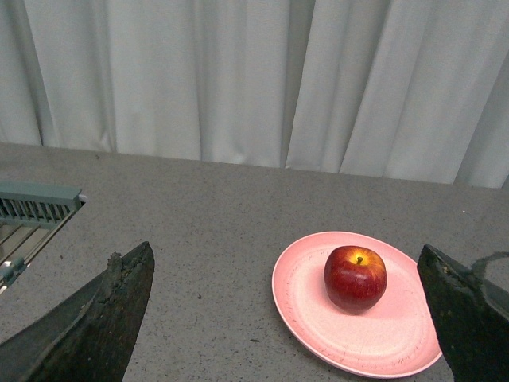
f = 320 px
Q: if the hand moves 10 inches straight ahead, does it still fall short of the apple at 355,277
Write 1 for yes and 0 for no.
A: 0
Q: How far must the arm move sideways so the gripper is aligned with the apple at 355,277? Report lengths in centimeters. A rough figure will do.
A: 11 centimeters right, approximately.
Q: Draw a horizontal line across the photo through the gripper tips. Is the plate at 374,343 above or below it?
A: In the photo, the plate at 374,343 is below the gripper tips.
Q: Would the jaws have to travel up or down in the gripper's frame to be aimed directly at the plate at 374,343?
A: The gripper should go down.
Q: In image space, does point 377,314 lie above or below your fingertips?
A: Point 377,314 appears below the fingertips in the photo.
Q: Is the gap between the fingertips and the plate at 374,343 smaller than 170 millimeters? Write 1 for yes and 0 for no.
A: 0
